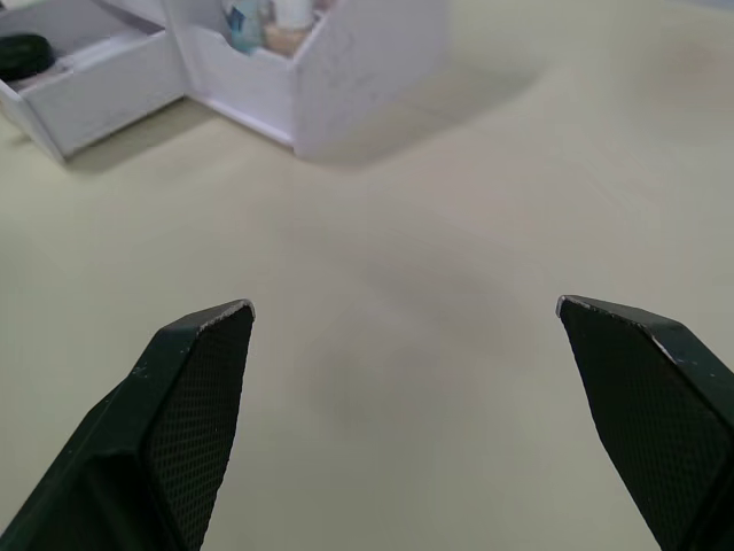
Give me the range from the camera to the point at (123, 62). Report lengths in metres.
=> 0.312 metres.
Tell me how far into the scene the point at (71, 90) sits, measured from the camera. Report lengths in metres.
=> 0.295 metres.
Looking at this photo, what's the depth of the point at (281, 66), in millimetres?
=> 271 millimetres.
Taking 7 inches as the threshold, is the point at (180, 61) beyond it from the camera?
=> Yes.
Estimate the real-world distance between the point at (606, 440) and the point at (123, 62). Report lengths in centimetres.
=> 36.0 centimetres.
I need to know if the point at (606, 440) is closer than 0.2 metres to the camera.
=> Yes.
